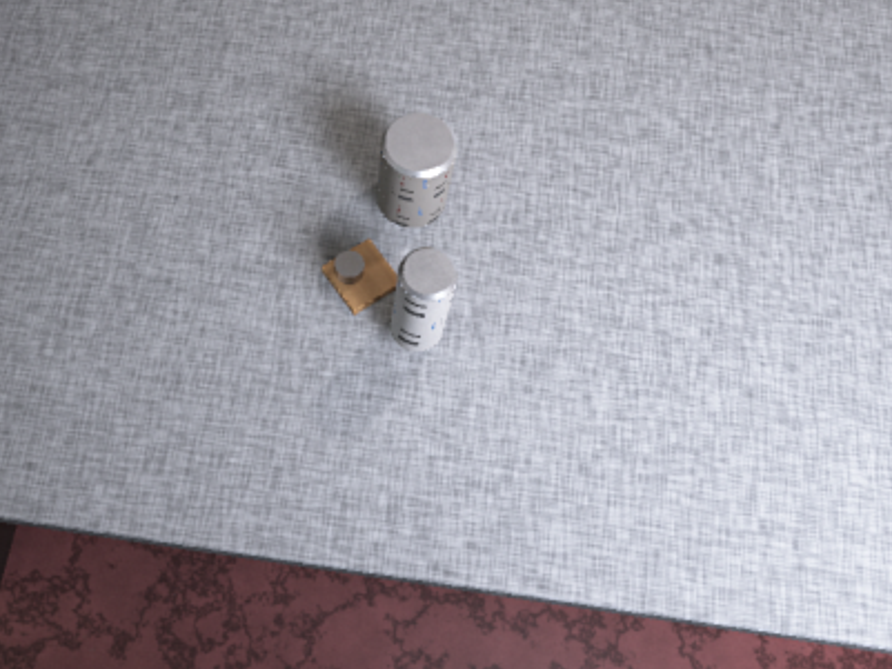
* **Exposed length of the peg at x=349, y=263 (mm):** 17
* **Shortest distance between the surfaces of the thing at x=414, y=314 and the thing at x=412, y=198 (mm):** 86
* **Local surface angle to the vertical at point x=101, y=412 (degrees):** 90
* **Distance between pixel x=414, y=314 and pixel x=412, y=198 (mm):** 141
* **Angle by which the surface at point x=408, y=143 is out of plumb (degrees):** 90
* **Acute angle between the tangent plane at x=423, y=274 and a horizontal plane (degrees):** 0
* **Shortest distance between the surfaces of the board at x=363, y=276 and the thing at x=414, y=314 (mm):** 21
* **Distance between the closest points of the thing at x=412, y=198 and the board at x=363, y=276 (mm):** 32
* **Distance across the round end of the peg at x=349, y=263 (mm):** 30
